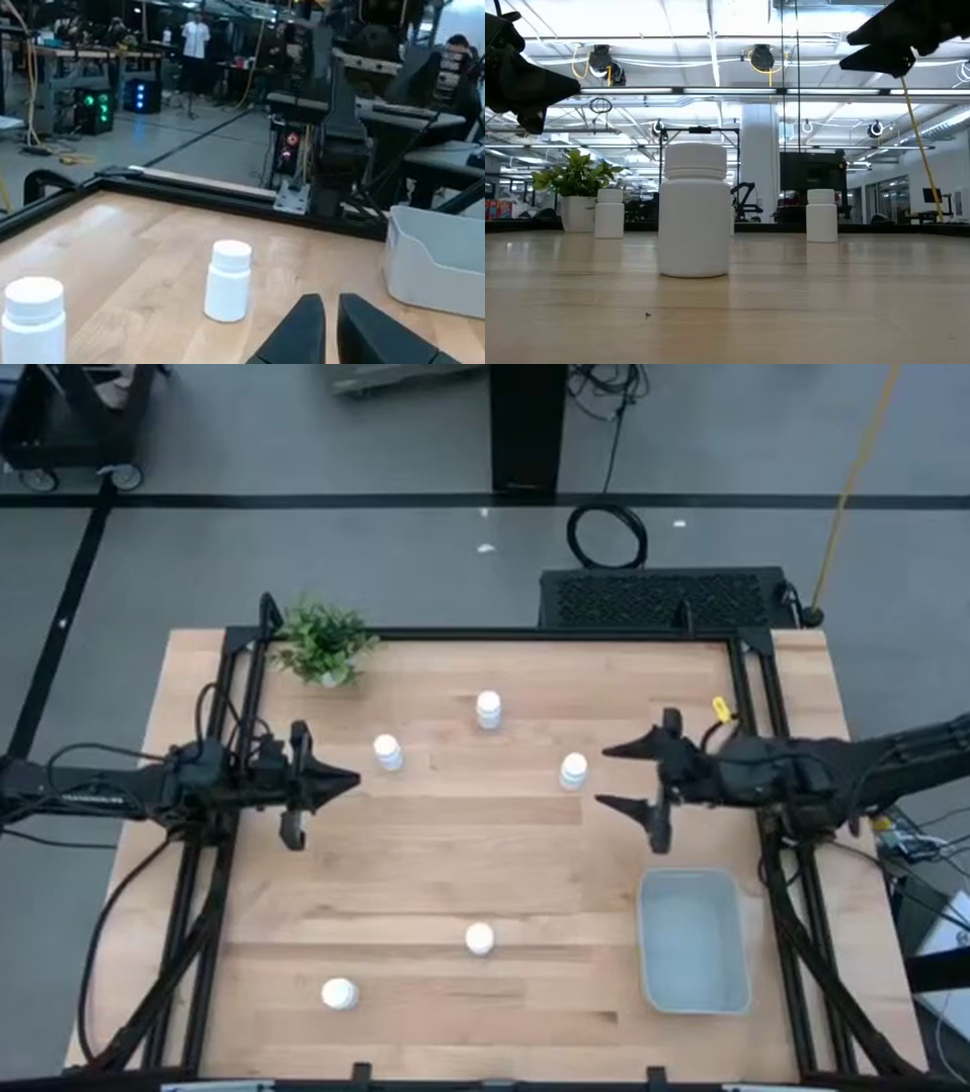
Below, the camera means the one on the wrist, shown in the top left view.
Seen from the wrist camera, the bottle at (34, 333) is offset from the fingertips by 18cm to the left.
